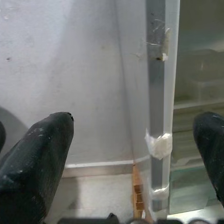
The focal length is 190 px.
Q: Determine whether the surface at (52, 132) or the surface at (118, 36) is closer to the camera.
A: The surface at (52, 132).
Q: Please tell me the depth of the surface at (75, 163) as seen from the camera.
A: About 943 millimeters.
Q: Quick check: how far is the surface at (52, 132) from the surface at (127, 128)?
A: About 743 millimeters.
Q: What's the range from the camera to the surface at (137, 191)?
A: About 738 millimeters.
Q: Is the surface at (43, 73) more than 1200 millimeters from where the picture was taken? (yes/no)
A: No.
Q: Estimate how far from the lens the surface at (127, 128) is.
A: About 810 millimeters.
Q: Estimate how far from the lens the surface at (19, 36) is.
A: About 614 millimeters.
